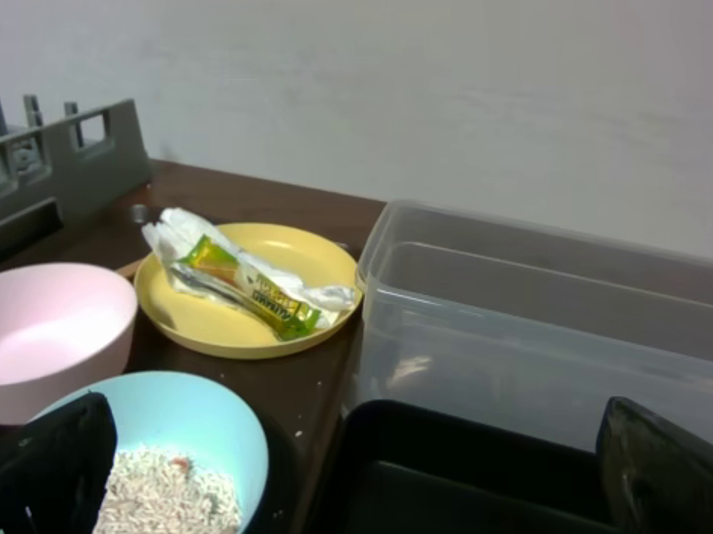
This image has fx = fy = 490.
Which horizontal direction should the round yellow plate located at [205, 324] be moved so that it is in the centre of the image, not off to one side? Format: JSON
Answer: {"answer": "right"}
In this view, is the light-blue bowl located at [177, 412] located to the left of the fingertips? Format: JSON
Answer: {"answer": true}
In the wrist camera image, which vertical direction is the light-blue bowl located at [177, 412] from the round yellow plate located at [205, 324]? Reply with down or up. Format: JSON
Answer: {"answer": "down"}
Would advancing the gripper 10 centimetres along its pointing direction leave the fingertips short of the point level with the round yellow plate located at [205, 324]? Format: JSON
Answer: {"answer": true}
